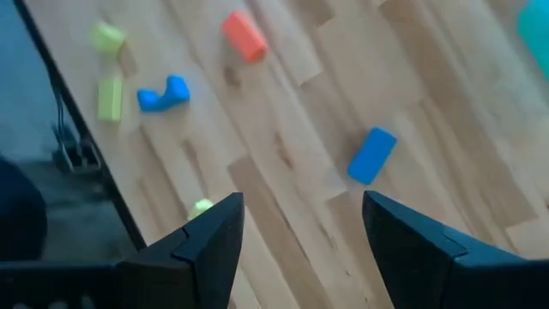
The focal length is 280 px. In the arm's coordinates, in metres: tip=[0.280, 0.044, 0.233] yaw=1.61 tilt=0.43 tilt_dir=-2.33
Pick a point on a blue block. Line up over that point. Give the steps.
Blue block: at (371, 154)
Where the gripper would land: (348, 159)
Error right in the picture: about 0.027 m
Error up in the picture: about 0.008 m
Picture right, in the arm's axes = (cos(yaw), sin(yaw)) = (cos(1.61), sin(1.61)) = (-0.039, 0.999)
Picture up, in the arm's axes = (-sin(yaw), cos(yaw)) = (-0.999, -0.039)
Move = error right * picture right + error up * picture up = 0.027 * (-0.039, 0.999) + 0.008 * (-0.999, -0.039) = (-0.009, 0.027) m
Goal = tip + move = (0.280, 0.044) + (-0.009, 0.027) = (0.271, 0.071) m
Distance to move = sqrt((-0.009)^2 + 0.027^2) = 0.028 m
Lined up before moving (within 0.02 m)? 0.028 >= 0.02, so no
